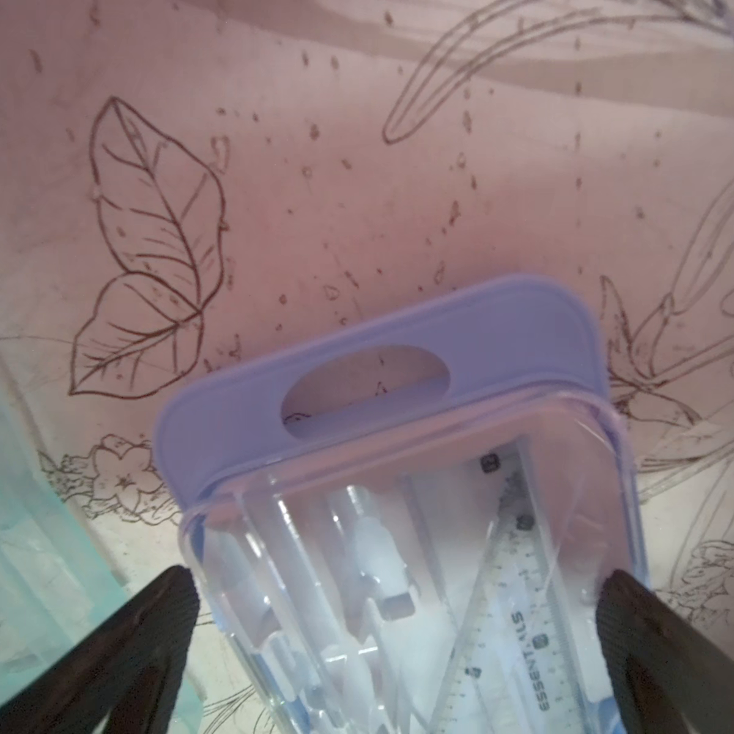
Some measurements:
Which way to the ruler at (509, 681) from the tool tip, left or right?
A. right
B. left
A.

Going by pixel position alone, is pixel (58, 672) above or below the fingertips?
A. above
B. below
B.

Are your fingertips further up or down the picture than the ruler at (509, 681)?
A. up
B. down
A.

